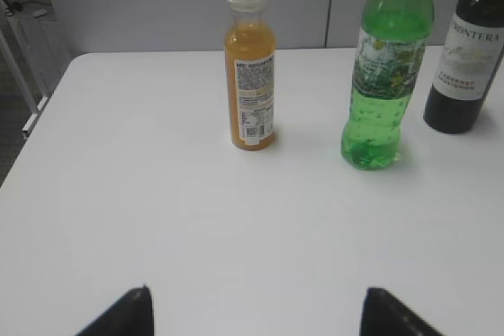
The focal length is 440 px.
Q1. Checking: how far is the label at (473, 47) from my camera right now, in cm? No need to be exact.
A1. 44 cm

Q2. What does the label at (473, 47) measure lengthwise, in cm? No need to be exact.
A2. 8 cm

